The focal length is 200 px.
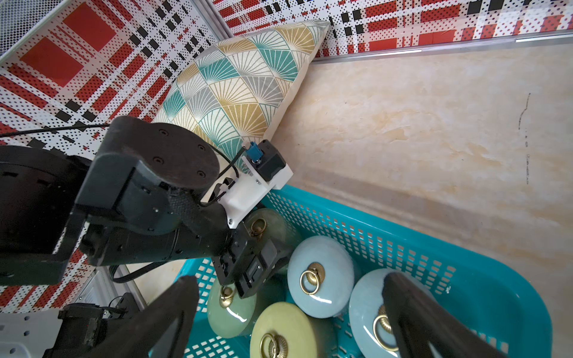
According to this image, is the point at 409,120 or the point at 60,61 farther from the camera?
the point at 60,61

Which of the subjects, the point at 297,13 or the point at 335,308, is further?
the point at 297,13

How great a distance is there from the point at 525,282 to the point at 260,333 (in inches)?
9.32

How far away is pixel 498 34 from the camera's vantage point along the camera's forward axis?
39.0 centimetres

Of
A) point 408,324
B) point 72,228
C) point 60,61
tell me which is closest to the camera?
point 408,324

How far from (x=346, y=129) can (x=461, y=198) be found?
225 mm

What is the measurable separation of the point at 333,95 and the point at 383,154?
0.688ft

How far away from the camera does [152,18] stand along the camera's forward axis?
58.3 cm

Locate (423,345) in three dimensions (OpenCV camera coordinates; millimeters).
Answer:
(50, 59, 74)

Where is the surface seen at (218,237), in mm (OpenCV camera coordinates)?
(-74, 61, 213)

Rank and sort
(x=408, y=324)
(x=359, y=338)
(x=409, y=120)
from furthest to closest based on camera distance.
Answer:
(x=409, y=120) → (x=359, y=338) → (x=408, y=324)

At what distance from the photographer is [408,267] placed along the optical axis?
22.6 cm

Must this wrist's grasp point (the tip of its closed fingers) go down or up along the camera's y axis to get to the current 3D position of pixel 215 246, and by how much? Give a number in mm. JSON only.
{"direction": "down", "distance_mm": 20}

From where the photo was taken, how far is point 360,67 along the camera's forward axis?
50.0 centimetres

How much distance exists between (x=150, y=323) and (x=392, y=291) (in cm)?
9.9

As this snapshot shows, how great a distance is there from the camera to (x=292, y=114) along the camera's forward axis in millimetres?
533

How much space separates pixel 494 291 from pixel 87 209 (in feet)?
1.008

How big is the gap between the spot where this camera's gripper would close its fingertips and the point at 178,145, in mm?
112

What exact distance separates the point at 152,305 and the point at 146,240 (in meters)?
0.111

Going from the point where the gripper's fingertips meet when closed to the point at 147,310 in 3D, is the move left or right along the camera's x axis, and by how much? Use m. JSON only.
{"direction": "left", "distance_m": 0.051}

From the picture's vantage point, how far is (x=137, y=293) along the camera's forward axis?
1.557 ft

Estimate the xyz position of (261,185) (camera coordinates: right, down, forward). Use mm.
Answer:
(-30, 10, 226)

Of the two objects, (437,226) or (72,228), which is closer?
(72,228)

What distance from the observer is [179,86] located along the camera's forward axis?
20.02 inches

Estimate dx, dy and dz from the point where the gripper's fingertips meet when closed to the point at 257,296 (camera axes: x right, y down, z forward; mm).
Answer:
(-40, 93, 162)

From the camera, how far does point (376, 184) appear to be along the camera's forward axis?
344 millimetres

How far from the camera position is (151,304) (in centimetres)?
7.5
